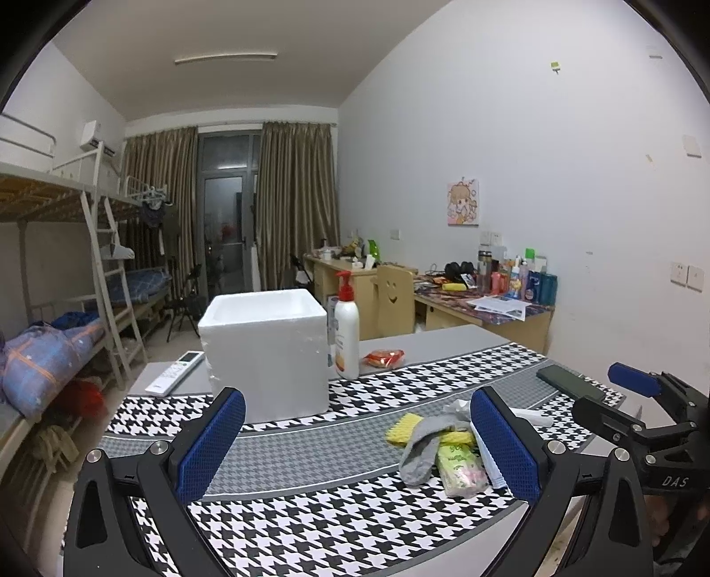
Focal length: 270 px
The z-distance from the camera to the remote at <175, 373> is 0.45m.
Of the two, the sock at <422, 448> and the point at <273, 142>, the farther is the point at <273, 142>.
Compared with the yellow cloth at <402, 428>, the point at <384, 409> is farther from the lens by 0.07m.
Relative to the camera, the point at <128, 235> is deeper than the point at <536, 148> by 1.79m.
